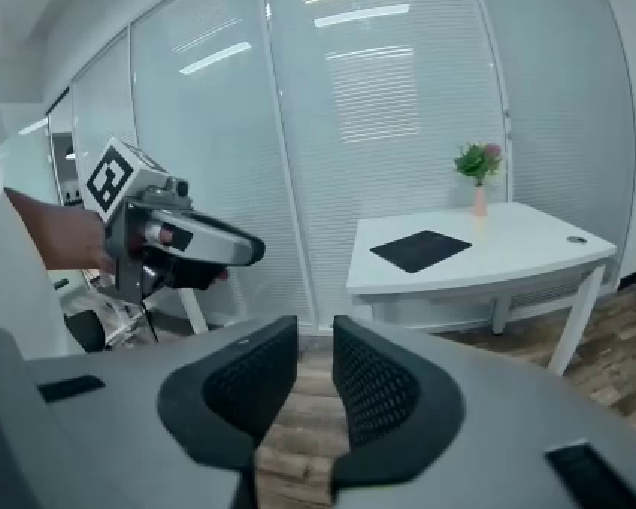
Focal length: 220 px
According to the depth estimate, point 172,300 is 177.4 centimetres from the camera.
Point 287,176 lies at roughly 112.1 centimetres from the camera.
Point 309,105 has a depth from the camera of 94.6 centimetres.
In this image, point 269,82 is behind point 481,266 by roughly 41.2 centimetres.
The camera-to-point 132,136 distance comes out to 125.1 centimetres.
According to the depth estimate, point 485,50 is 63.6 centimetres from the camera.
